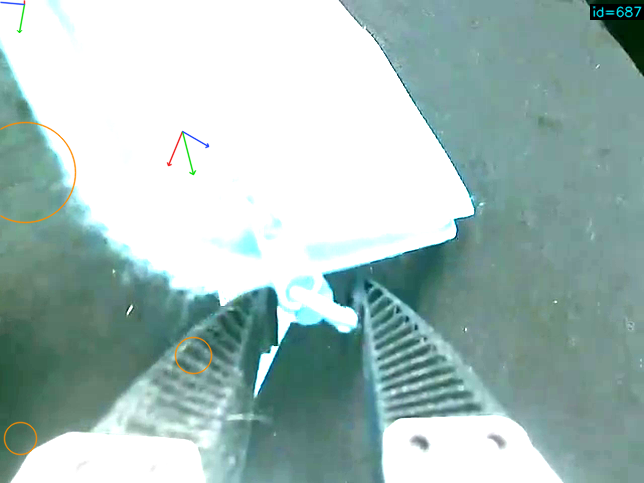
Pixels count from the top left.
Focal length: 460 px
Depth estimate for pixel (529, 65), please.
I'd say 33.2 cm.
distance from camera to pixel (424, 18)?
Approximately 31.3 cm.
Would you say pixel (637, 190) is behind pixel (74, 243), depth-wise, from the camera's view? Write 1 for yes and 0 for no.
1
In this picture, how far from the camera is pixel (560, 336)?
Maybe 27.2 cm.
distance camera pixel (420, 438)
About 7.9 cm.
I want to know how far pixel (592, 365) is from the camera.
27.3 cm, roughly.
